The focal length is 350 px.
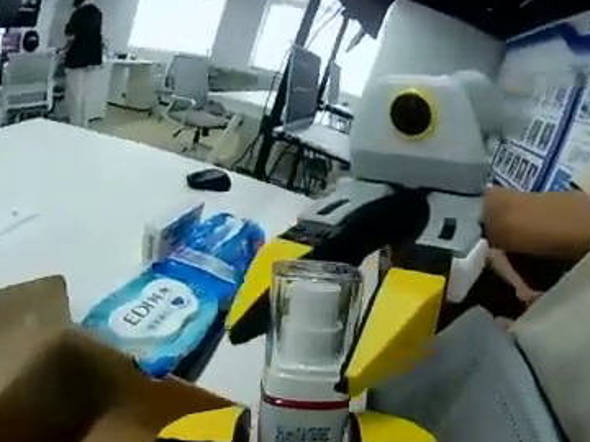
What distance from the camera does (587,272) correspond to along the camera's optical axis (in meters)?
0.207

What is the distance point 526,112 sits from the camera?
250.5 centimetres

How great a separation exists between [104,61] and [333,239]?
3.950 m

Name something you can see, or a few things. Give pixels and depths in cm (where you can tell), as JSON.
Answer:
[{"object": "spray bottle", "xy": [305, 398], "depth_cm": 9.0}, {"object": "wipes pack", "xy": [169, 292], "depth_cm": 35.6}, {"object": "box", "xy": [5, 431]}]

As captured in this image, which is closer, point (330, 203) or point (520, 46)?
point (330, 203)

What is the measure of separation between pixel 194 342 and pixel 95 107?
3826 mm

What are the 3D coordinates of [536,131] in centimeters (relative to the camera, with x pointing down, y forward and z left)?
(-78.2, 226.1, -196.6)

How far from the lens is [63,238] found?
17.13 inches

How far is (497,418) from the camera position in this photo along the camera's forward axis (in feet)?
0.725

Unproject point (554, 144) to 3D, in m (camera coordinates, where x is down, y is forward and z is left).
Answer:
(-0.602, 1.941, -1.868)

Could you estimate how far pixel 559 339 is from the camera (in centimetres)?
20.5

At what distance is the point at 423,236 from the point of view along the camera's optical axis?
138 millimetres

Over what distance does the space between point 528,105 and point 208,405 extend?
3.368m

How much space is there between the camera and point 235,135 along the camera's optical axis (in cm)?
240.6

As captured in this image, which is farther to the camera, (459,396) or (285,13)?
(285,13)

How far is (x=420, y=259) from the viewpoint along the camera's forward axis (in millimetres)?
125

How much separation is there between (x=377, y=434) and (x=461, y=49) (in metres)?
4.453

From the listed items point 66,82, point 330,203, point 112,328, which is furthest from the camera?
point 66,82
